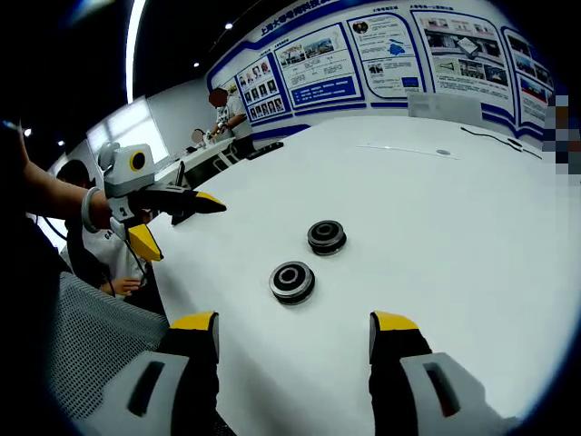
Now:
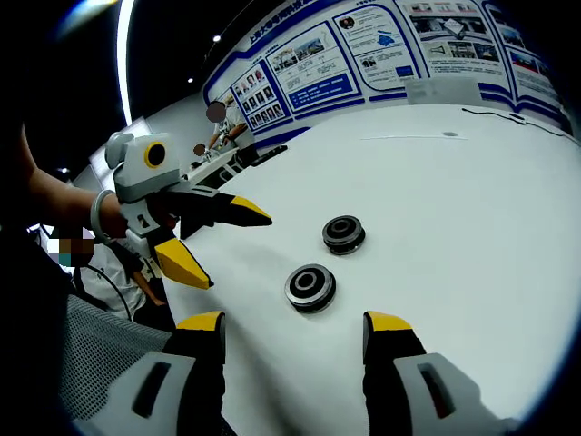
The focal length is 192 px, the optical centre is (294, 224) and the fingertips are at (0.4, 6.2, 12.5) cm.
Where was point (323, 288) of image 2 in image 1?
[303, 283]
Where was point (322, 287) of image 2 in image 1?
[302, 282]
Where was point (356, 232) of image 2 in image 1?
[338, 237]
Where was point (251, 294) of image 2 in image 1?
[237, 283]
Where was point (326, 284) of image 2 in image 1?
[306, 280]
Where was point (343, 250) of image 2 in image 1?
[325, 251]
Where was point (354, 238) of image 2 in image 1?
[336, 241]
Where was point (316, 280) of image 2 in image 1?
[297, 275]
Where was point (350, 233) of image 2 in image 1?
[333, 237]
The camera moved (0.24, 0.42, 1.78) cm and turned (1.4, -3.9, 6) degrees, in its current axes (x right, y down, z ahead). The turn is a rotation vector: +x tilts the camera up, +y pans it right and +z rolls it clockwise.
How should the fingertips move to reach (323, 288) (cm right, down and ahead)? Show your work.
In image 1: (303, 283)
Lens distortion: small
Without the rotation = (303, 283) rotated by (-1.4, 3.9, -6) degrees = (323, 287)
Shift in y = 287 - 288 = -1 px, too small to triangulate
Estimated depth ≈ 14.3 cm
Right of the camera ≈ 2.3 cm
Down from the camera ≈ 5.0 cm
From the fingertips = (right, down, depth) - fingertips = (2.3, 5.0, 14.3) - (0.4, 6.2, 12.5) = (1.9, -1.2, 1.8) cm
Would closing now pinch that exact spot? no
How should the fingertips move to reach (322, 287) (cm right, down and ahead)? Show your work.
In image 1: (302, 282)
Lens distortion: small
Without the rotation = (302, 282) rotated by (-1.4, 3.9, -6) degrees = (322, 286)
Shift in y = 286 - 287 = -1 px, too small to triangulate
Estimated depth ≈ 14.3 cm
Right of the camera ≈ 2.2 cm
Down from the camera ≈ 4.9 cm
From the fingertips = (right, down, depth) - fingertips = (2.2, 4.9, 14.3) - (0.4, 6.2, 12.5) = (1.8, -1.3, 1.8) cm
Would closing now pinch that exact spot? no
